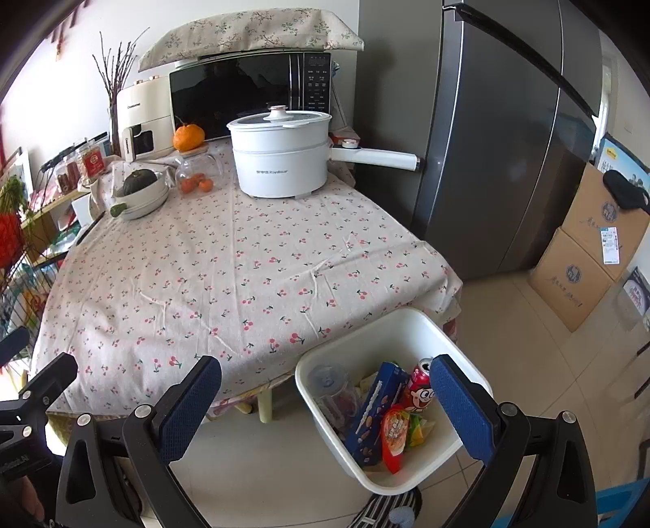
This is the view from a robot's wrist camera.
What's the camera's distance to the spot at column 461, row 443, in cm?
22.8 centimetres.

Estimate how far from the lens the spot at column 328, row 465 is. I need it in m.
0.416 metres.

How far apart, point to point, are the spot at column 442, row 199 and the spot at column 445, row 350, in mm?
346 millimetres.

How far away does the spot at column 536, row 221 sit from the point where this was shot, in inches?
25.6 inches.

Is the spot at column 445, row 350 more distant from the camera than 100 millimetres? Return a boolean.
True

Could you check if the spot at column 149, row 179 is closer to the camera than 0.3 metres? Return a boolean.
False

